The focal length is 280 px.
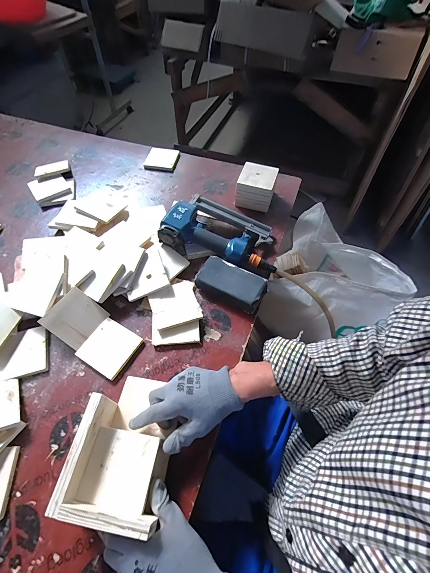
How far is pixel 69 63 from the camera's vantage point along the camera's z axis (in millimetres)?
1851

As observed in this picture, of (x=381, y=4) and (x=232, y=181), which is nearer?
(x=232, y=181)

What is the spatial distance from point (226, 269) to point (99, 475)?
40.5 centimetres

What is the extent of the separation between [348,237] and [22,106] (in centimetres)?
189.4

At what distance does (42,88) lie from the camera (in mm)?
1469

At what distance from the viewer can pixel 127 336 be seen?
0.537m

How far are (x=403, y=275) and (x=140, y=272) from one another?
1.822 ft

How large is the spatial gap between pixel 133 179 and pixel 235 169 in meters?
0.291

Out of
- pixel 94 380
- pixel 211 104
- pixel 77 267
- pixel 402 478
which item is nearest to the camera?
pixel 402 478

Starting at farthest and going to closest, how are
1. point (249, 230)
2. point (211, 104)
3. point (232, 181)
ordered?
point (211, 104) → point (232, 181) → point (249, 230)

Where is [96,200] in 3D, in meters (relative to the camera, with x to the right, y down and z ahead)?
(-0.292, -0.212, 0.689)

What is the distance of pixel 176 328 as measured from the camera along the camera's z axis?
1.758ft

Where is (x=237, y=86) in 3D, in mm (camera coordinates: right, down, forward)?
(101, -916, 1281)

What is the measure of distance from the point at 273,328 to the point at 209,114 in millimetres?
1212

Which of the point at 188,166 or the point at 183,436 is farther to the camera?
the point at 188,166

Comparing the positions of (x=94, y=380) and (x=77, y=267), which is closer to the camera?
(x=94, y=380)

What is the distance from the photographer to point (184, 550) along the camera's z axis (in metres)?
0.332

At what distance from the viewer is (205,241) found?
0.617m

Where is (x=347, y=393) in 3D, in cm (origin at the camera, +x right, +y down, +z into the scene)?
(18.3, 14.9, 38.7)

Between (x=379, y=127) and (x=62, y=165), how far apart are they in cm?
129.5

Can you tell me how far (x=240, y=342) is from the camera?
541mm

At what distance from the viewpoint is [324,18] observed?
1.016 metres

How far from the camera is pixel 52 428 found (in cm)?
46.2
